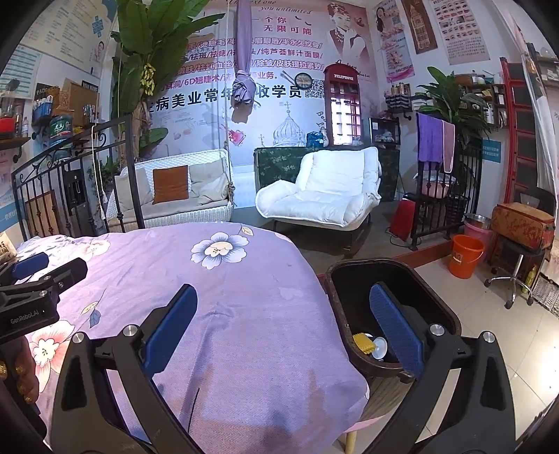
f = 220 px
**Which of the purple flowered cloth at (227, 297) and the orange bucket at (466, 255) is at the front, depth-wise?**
The purple flowered cloth

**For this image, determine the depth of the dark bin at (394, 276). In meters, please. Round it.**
Approximately 0.45 meters

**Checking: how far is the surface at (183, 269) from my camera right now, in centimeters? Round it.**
Approximately 41 centimeters

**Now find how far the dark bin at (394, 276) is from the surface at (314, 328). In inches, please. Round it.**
Approximately 12 inches

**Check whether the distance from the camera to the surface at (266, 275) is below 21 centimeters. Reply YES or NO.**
NO

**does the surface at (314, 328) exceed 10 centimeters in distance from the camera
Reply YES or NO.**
YES

